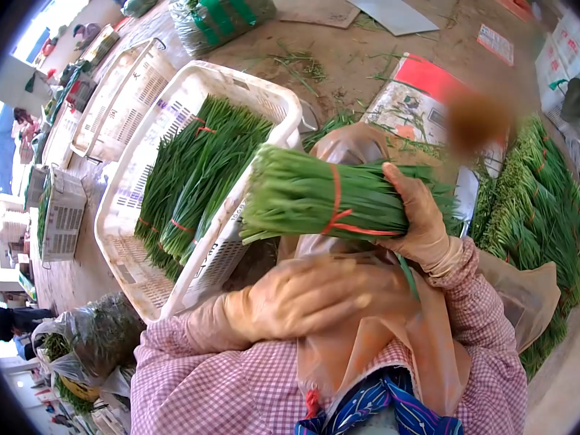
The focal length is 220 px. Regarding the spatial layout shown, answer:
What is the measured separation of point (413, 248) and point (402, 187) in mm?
85

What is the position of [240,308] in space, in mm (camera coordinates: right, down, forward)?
(-61, 109, 247)

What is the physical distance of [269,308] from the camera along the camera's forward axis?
0.703ft

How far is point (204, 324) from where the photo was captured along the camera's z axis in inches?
9.55

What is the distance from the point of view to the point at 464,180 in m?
0.603

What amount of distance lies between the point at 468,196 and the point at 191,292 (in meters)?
0.930

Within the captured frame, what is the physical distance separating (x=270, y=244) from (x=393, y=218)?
0.571 meters

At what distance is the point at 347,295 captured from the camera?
20.5 cm

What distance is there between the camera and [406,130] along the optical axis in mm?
674

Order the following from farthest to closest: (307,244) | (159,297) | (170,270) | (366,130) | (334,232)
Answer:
(170,270)
(159,297)
(307,244)
(366,130)
(334,232)

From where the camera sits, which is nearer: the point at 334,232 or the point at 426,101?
the point at 334,232

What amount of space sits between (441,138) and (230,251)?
83.1 cm

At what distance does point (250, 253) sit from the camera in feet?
2.571

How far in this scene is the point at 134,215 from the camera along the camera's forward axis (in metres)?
0.704

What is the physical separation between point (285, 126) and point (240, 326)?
35.6 cm

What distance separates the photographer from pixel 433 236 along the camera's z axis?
0.797 feet

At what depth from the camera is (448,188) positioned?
0.334m

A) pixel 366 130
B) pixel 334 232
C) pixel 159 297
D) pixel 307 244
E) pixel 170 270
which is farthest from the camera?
pixel 170 270

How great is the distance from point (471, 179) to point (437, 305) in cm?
66.5

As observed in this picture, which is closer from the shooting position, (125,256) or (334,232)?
(334,232)

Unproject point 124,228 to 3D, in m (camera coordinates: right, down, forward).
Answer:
(-0.654, 0.040, 0.696)

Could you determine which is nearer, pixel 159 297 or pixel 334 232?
pixel 334 232

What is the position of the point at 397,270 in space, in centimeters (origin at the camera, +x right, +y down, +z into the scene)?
(16.6, 8.2, 30.9)
